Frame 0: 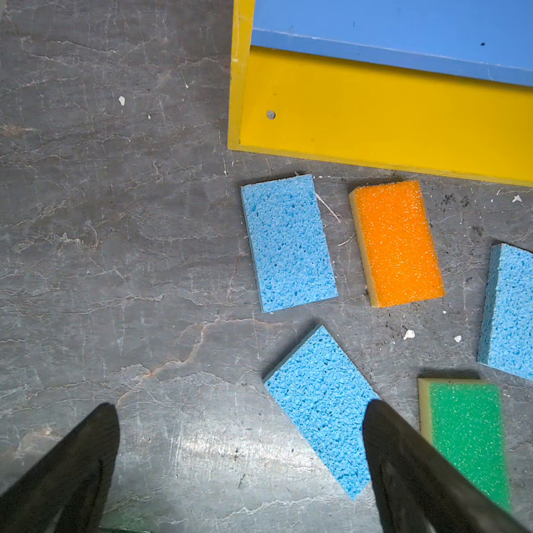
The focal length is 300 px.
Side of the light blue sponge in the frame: right.
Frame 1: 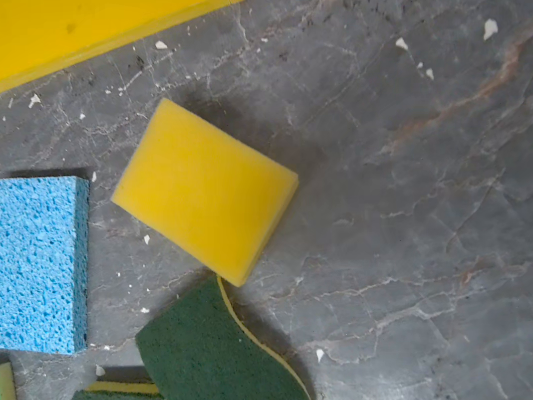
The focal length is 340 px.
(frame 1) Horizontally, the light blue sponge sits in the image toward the left.
